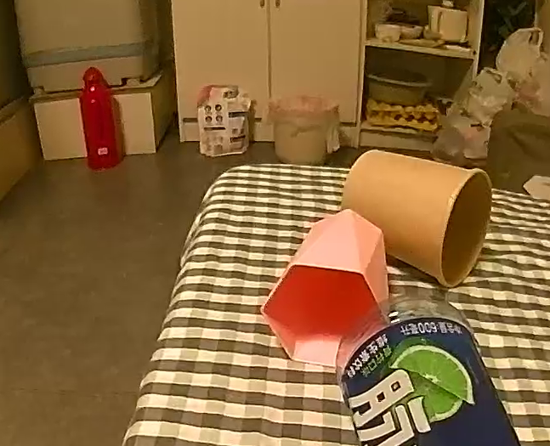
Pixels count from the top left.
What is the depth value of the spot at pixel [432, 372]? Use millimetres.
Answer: 193mm
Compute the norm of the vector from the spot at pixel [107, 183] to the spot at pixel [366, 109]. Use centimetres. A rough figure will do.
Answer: 106cm
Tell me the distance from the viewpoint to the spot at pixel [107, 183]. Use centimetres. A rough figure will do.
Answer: 176cm
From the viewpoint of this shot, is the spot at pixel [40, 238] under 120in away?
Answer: yes
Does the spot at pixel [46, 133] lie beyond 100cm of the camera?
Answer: yes
